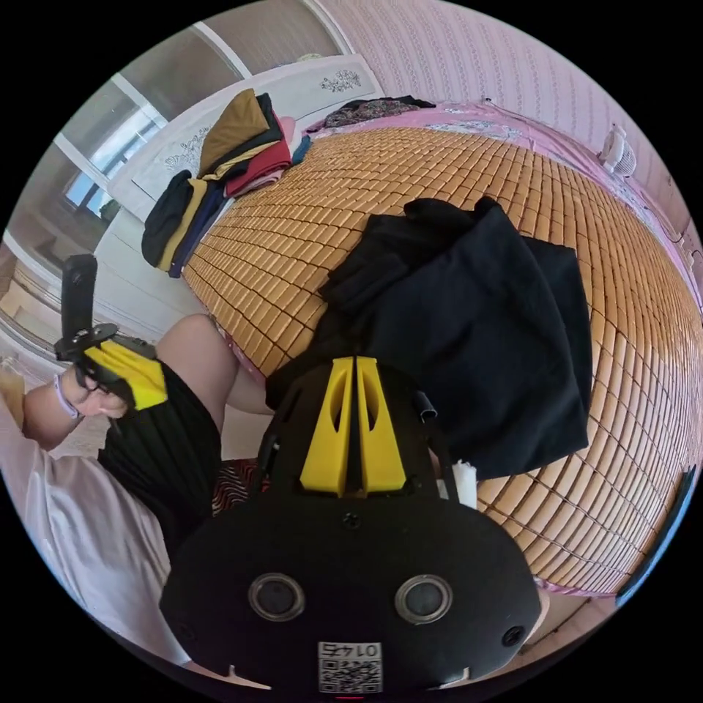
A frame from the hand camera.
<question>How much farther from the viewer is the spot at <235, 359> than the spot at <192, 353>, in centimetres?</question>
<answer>8.0 cm</answer>
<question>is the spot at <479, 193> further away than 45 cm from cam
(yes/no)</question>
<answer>no</answer>
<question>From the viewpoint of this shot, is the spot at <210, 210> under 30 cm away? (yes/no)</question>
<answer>no</answer>
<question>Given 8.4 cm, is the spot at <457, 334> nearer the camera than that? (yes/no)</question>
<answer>no</answer>
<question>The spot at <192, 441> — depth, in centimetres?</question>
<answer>23.4 cm</answer>
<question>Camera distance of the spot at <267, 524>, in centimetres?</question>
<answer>4.1 cm</answer>
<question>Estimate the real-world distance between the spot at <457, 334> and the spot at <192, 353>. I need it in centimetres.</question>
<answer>39.9 cm</answer>
